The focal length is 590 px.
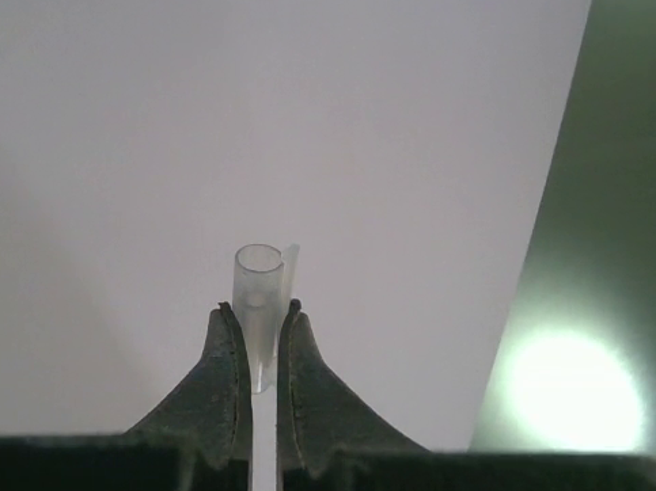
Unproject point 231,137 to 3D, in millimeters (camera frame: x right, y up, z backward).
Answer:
(-125, 139, -746)

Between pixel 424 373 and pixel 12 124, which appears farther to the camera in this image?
pixel 424 373

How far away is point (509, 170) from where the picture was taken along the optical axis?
0.900 metres

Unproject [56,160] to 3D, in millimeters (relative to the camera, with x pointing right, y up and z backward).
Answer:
(-324, 101, -669)

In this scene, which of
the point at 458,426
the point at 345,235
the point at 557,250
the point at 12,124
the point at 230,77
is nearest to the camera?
the point at 12,124

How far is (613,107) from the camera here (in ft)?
3.462

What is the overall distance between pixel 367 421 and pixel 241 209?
68.7cm

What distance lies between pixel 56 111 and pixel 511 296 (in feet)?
2.236

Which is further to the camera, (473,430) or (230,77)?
(473,430)

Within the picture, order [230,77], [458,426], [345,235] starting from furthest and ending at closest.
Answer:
[458,426] > [345,235] > [230,77]

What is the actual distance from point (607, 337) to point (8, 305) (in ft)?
3.152

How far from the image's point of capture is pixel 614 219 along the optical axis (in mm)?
1063

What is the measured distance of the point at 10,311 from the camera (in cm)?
65.6

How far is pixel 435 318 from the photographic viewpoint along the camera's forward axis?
864 mm

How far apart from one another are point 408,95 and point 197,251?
1.198ft

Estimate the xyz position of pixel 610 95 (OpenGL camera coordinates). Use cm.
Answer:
(48.1, 25.7, -105.1)

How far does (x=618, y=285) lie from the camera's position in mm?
1072

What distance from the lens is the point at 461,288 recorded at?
87.8 centimetres

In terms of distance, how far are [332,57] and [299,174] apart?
0.164 m

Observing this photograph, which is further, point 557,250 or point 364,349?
point 557,250

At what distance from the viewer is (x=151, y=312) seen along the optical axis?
0.717 m

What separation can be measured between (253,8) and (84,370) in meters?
0.505

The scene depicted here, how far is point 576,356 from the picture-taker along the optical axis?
1045 millimetres
